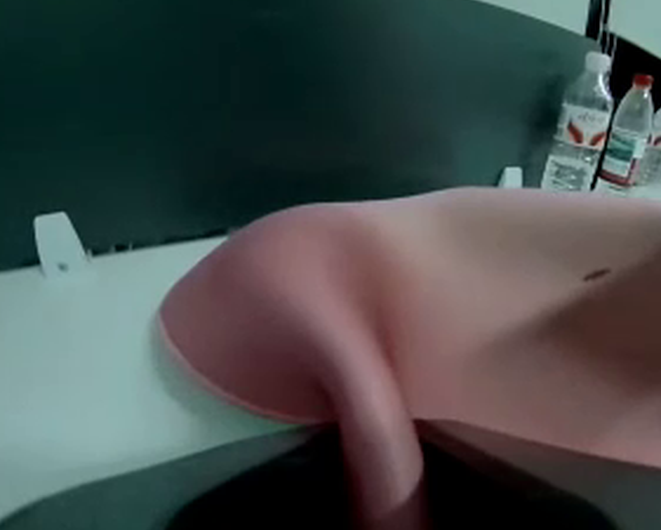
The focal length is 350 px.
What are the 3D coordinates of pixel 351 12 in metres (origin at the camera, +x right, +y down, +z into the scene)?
(0.014, -0.227, 0.277)

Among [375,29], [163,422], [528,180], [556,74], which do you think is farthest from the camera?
[528,180]

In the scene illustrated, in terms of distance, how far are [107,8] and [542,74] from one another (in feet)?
1.56

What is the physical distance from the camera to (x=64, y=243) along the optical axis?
0.977ft

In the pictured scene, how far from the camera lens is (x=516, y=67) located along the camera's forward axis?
1.164ft

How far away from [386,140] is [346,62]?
0.303 feet

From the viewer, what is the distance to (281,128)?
318 mm

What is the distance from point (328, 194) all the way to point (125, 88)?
0.702 feet

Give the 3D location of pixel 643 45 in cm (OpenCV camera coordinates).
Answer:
(93.3, -67.0, 71.6)

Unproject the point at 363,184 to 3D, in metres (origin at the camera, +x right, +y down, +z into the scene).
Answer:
(0.035, -0.088, 0.380)

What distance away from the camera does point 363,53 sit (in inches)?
11.84

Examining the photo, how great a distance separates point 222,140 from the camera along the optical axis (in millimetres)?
306

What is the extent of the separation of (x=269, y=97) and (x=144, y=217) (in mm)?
160

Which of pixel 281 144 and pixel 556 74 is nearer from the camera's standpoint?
pixel 281 144

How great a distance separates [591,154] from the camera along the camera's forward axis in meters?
0.38

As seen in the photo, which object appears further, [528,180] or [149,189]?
[528,180]

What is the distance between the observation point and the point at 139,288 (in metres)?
0.29

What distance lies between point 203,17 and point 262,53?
0.06 meters

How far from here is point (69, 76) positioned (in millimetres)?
234

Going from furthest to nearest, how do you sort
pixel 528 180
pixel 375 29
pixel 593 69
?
pixel 528 180
pixel 593 69
pixel 375 29

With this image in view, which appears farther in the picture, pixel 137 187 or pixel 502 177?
pixel 502 177

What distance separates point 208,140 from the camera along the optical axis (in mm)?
302

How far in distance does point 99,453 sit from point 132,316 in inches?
4.57
